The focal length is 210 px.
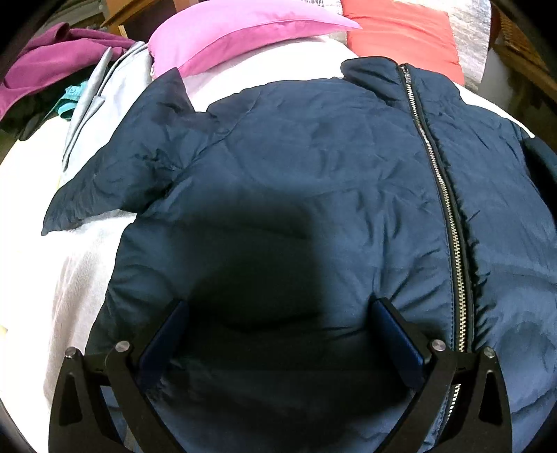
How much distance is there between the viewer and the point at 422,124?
0.162 metres

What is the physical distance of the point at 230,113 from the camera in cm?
20.0

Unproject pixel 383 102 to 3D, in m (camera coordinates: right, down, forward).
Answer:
(0.118, -0.156, 0.185)

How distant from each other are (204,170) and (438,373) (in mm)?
179

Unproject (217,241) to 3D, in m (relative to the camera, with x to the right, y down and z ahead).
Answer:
(-0.036, 0.001, 0.121)

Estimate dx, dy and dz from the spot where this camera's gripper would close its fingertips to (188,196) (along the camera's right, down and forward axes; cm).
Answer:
(-6.2, -6.5, 0.6)

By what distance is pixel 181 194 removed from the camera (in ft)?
0.451

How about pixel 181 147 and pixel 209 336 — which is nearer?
pixel 209 336

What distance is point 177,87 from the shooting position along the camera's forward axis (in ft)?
0.523

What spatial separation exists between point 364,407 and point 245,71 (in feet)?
1.548

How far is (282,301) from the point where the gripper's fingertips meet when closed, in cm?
2.7

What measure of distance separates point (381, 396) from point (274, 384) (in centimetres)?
5.1

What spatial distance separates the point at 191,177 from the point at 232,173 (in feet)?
0.102

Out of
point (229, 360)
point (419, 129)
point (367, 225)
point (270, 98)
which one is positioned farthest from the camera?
point (270, 98)

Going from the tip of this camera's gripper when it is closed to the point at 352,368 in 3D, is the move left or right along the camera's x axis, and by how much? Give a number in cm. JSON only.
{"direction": "right", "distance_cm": 3.6}

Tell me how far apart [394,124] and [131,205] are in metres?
0.242

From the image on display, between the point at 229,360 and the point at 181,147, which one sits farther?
the point at 181,147

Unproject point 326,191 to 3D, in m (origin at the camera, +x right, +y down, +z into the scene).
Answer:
(0.030, -0.031, 0.134)

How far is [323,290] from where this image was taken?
0.347 ft

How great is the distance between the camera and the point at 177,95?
159mm

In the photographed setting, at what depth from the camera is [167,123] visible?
5.47 inches

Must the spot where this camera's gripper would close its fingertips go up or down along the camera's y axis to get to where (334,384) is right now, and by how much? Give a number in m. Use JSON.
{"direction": "down", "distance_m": 0.033}

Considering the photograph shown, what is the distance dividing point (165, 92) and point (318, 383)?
24.7 cm

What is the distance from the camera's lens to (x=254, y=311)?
10.3cm

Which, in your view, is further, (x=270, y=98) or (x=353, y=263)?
(x=270, y=98)

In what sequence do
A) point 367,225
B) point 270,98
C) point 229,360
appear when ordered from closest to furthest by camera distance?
1. point 229,360
2. point 367,225
3. point 270,98

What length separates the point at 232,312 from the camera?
0.342 feet
